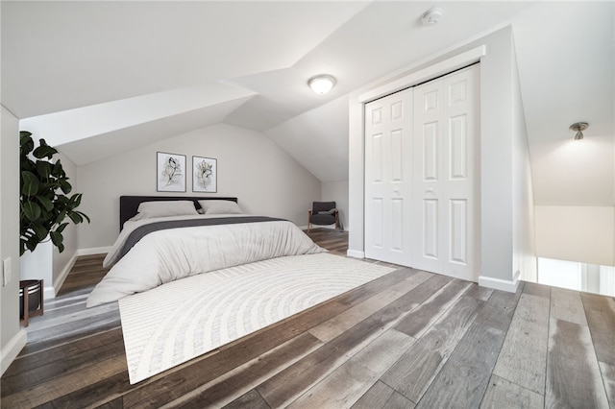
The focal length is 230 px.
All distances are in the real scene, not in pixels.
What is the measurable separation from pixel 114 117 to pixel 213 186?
7.51 ft

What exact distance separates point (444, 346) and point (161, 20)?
208 centimetres

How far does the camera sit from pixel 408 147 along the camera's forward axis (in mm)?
2623

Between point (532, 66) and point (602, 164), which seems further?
point (602, 164)

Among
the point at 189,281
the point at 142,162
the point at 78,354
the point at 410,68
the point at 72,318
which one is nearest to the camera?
the point at 78,354

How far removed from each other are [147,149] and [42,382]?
3.76 metres

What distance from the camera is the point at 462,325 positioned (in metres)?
1.40

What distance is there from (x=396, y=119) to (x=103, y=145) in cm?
357

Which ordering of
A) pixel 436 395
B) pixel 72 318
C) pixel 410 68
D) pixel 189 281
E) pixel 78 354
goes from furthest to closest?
pixel 410 68 > pixel 189 281 > pixel 72 318 > pixel 78 354 > pixel 436 395

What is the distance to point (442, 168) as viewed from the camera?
7.79 feet

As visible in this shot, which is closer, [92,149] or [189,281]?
[189,281]

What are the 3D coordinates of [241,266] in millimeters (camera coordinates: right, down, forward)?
(-744, 700, 2617)

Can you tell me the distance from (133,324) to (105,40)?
4.93ft

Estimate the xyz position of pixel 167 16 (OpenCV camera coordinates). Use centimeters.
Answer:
(-63, -84, 104)

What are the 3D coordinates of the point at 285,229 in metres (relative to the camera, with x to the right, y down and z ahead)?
(-0.29, 0.34, 3.14)

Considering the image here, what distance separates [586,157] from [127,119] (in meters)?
5.29

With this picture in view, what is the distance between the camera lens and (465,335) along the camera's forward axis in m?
1.30

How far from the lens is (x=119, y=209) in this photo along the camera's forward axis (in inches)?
144

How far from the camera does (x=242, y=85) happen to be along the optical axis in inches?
126

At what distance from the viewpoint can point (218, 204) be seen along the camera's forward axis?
167 inches

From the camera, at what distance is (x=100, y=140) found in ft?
8.55

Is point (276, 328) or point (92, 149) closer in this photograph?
point (276, 328)

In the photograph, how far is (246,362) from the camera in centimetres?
108
